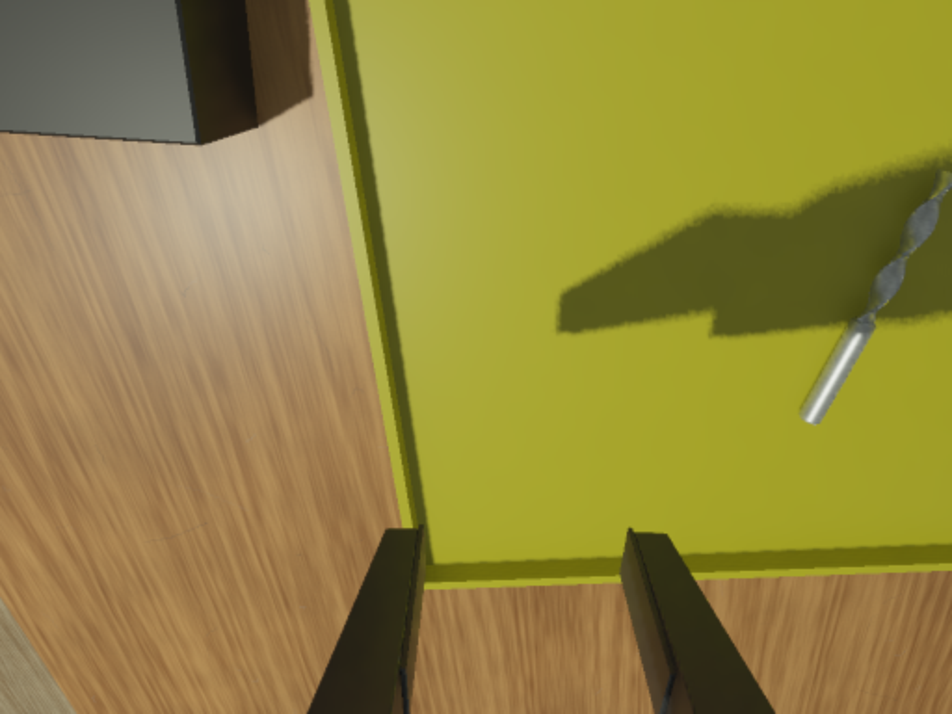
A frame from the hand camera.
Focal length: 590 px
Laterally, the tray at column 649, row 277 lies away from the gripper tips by 44 mm to the right.
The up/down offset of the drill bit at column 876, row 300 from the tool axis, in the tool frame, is 22 mm up.
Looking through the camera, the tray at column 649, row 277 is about 188 mm away.
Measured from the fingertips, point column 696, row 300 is 108 mm away.
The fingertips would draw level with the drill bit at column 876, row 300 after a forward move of 82 mm.
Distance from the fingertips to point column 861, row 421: 154 mm.
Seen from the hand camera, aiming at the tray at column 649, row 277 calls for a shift up.
